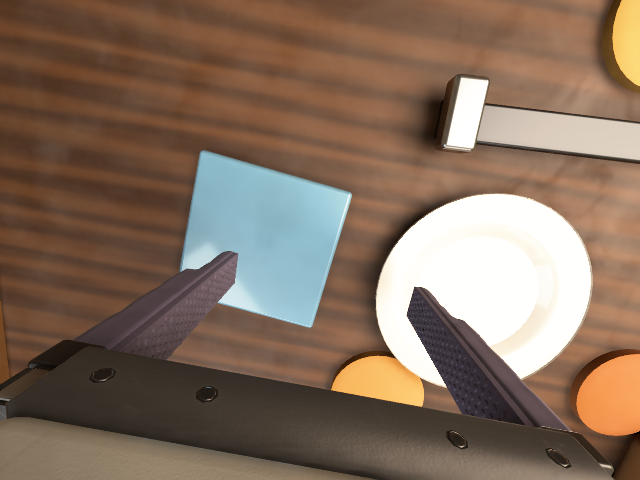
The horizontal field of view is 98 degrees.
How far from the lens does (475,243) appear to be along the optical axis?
0.239m

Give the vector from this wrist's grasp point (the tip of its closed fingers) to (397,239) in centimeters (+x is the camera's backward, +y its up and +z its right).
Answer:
(-4.0, 3.3, 6.5)

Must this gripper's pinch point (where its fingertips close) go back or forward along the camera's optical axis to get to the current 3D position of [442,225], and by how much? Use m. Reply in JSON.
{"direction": "forward", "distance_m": 0.022}

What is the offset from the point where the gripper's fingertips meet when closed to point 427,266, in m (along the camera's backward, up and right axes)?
(-0.039, 0.010, 0.091)

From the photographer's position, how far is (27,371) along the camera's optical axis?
7.4 cm

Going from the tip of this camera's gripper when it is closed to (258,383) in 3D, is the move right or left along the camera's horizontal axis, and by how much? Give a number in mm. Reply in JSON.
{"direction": "left", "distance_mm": 18}

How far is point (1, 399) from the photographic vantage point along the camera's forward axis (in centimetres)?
6.6

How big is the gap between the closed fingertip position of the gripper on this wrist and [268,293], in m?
0.069

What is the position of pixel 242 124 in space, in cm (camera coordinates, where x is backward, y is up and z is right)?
(-22.8, 9.4, -6.3)

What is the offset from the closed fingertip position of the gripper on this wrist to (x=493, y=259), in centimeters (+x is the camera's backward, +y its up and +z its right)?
(-3.6, 1.6, 14.7)

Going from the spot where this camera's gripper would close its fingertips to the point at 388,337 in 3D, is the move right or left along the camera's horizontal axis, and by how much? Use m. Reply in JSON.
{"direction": "right", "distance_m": 0.058}

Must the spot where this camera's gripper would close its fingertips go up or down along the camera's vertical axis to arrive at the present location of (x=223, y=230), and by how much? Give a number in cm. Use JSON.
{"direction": "up", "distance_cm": 4.1}

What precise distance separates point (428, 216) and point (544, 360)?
0.565 feet

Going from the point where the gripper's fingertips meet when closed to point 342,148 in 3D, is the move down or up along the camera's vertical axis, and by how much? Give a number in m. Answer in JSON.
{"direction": "up", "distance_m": 0.108}

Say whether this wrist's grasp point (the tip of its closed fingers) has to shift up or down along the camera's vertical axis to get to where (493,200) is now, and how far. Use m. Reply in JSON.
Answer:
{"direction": "up", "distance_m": 0.064}

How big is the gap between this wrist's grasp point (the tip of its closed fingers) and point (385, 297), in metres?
0.067

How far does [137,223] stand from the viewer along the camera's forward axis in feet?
0.815

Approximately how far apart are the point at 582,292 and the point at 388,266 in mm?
165

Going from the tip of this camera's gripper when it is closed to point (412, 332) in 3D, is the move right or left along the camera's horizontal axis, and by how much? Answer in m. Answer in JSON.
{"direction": "right", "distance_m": 0.080}

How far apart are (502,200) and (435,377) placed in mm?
166
